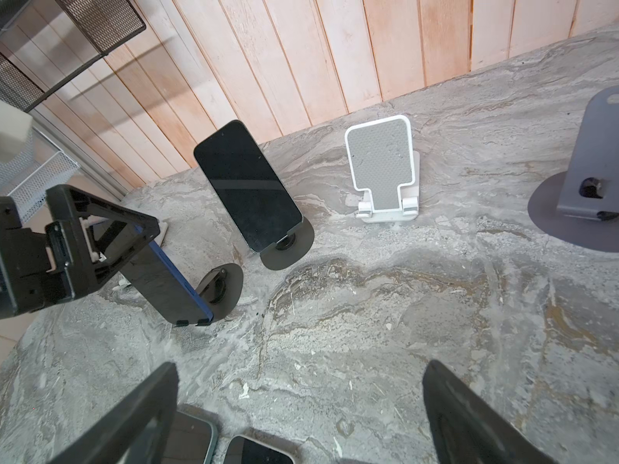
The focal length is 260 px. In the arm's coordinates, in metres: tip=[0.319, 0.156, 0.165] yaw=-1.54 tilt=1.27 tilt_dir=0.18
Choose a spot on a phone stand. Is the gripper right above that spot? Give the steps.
Phone stand: pixel (282, 253)
Where the gripper would land: (385, 435)
Gap right in the picture ≈ -0.090 m
Gap up in the picture ≈ 0.190 m
Picture right, in the arm's axes = (cos(yaw), sin(yaw)) = (cos(-1.54), sin(-1.54)) = (0.031, -1.000)
Picture up, in the arm's axes = (-sin(yaw), cos(yaw)) = (1.000, 0.031)
Move = gap right · picture right + gap up · picture up = -0.090 · (0.031, -1.000) + 0.190 · (1.000, 0.031) = (0.187, 0.096) m
Goal = tip + move = (0.319, 0.156) + (0.187, 0.096) = (0.506, 0.252) m
Distance to move = √(0.187² + 0.096²) = 0.210 m
Lined up (within 0.02 m)? 0.210 ≥ 0.02, so no
